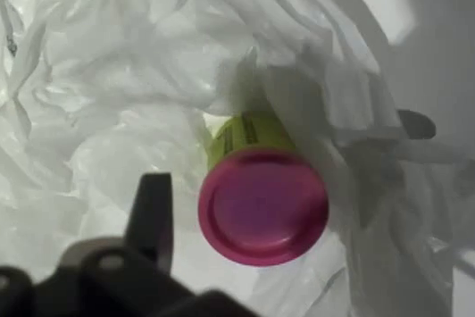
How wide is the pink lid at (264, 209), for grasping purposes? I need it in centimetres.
4.9 centimetres.
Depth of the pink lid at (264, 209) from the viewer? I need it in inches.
10.0 inches.
